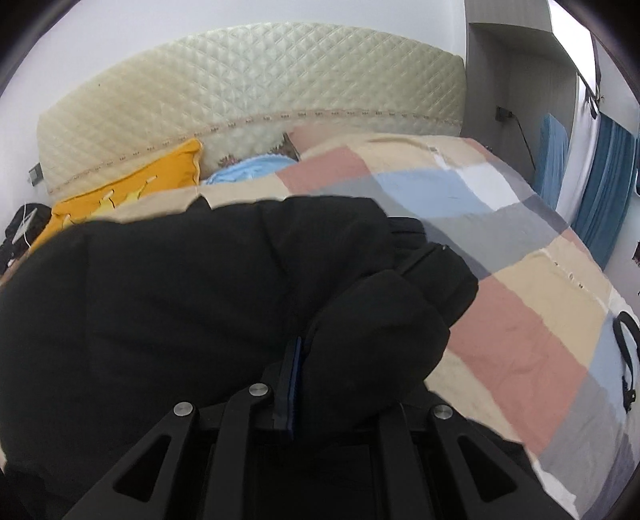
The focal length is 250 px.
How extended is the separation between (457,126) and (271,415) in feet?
3.90

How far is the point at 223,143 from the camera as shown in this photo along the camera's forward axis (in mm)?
641

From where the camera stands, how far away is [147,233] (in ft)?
0.31

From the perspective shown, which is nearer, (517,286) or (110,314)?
(110,314)

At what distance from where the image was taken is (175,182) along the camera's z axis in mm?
480

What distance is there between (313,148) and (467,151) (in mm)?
471

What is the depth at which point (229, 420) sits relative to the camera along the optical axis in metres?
0.06

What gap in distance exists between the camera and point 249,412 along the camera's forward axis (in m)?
0.07

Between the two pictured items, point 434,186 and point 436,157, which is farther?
point 436,157

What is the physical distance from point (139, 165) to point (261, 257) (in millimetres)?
777

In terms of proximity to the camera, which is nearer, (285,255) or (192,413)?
(192,413)

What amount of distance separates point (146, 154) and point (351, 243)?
81.2 cm

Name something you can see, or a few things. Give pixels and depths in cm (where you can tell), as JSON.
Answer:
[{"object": "black strap", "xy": [626, 352]}, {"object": "large black padded garment", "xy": [180, 288], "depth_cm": 9.0}, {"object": "light blue pillow", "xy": [248, 172], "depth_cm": 57.2}, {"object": "yellow pillow", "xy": [132, 188], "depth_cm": 44.7}, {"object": "patchwork quilt", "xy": [520, 304], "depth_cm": 26.4}, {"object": "quilted cream headboard", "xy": [248, 80], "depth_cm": 54.0}]

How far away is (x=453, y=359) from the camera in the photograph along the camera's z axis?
217mm

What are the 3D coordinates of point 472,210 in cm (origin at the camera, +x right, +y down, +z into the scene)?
(34.4, -15.2, 44.9)

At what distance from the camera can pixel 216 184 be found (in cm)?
49.6

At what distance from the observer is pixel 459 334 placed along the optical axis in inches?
9.43

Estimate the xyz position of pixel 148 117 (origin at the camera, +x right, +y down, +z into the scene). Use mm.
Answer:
(-518, -497, 496)
